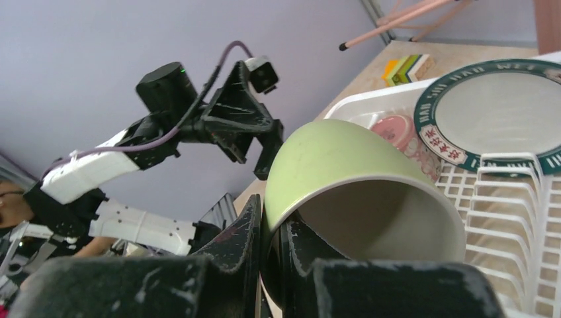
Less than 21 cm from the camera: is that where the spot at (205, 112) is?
No.
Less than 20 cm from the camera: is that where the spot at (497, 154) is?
No.
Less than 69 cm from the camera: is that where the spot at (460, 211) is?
Yes.
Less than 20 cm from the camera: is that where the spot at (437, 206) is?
Yes.
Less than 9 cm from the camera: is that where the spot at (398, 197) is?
No.
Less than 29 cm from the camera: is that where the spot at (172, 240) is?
No.
